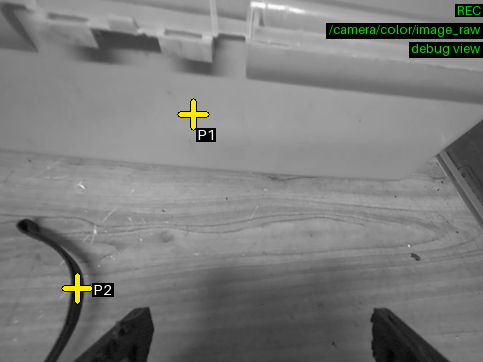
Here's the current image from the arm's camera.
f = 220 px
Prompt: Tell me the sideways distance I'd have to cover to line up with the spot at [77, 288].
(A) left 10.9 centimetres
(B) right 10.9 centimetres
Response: A

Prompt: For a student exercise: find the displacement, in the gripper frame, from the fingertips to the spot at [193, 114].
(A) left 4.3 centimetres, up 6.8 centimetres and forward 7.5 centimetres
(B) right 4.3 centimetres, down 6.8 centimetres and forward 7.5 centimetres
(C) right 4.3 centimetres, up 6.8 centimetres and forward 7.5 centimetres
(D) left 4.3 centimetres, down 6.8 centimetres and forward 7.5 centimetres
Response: A

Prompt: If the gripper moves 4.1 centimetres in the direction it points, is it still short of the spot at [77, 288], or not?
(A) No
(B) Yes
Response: A

